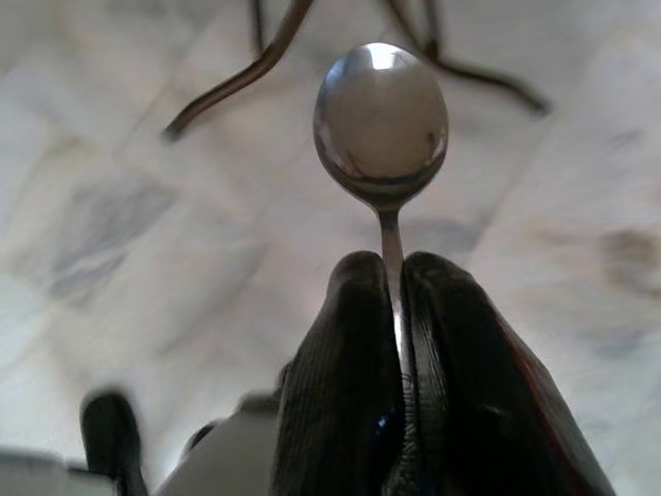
Depth-wise, which is further back, the surface at (436,86) or the surface at (33,24)? -> The surface at (33,24).
Depth-wise, which is further back, the surface at (415,284) or the surface at (526,24)? -> The surface at (526,24).
Depth-wise, which is further back, the surface at (215,347) or the surface at (101,110)? -> The surface at (101,110).
What's the z-distance of the surface at (115,69) from the camera, in centimeters? A rough figure will do. -> 84 centimeters from the camera.
Roughly how far is the surface at (33,24) from the surface at (115,69) in the actual scene, in centimeters? A rough figure will do. -> I'd say 21 centimeters.
dist the surface at (436,86) to the surface at (415,284), in centimeters? A rough figure will do. -> Best guess: 7 centimeters.
